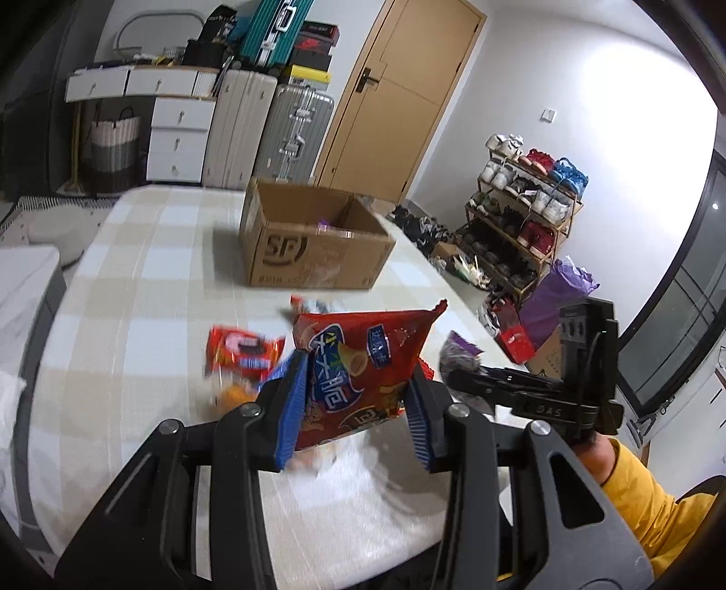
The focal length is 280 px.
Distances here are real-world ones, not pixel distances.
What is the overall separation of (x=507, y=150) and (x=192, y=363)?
7.568ft

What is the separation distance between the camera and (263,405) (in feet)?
0.26

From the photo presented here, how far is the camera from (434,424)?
0.240 feet

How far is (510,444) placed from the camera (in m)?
0.06

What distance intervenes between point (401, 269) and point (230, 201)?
15.76 inches

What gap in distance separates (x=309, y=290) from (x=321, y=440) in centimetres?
31.6

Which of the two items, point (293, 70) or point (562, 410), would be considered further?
point (293, 70)

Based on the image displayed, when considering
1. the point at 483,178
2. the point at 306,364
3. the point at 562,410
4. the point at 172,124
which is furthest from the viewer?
the point at 483,178

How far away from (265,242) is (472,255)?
6.597 feet

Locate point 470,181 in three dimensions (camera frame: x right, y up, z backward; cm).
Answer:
(112.8, 104.0, -249.3)

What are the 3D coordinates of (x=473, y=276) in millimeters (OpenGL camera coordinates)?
(613, 48, -1393)

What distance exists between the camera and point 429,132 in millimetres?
2702

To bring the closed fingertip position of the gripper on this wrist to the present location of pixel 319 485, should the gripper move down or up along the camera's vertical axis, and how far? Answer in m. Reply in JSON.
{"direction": "down", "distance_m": 0.139}

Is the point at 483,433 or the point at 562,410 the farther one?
the point at 562,410

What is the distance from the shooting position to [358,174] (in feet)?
8.85

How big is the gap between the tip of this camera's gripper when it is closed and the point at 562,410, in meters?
0.17

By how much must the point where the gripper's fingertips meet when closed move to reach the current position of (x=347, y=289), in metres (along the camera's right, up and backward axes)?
(-0.016, 0.028, -0.319)

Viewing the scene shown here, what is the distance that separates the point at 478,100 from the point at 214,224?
10.046 ft

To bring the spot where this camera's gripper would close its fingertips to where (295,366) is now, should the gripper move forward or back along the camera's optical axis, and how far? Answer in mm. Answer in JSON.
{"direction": "back", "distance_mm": 31}

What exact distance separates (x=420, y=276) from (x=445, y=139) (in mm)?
2856

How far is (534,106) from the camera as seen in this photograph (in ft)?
5.87

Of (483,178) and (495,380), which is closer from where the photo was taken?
(495,380)

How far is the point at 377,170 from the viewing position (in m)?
2.76

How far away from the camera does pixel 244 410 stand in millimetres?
72

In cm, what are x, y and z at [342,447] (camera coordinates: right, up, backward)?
(-1.5, -15.4, -23.4)

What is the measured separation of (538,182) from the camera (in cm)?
168.4

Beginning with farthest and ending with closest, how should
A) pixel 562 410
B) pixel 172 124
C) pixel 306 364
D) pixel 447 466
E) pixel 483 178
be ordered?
pixel 483 178 > pixel 172 124 > pixel 562 410 > pixel 306 364 > pixel 447 466
